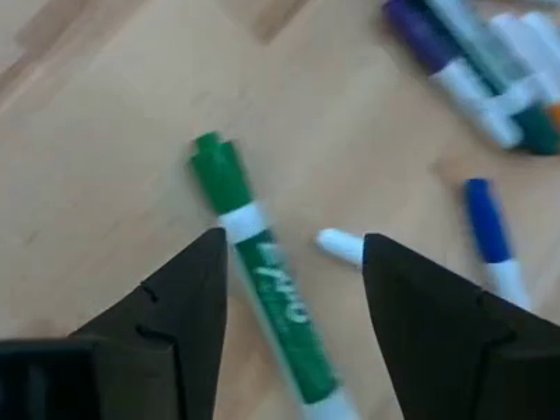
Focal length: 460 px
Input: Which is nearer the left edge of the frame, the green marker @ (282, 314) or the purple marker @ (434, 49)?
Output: the green marker
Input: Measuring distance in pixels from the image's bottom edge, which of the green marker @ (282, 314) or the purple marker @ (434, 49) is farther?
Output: the purple marker
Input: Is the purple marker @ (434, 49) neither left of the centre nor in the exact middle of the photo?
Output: yes
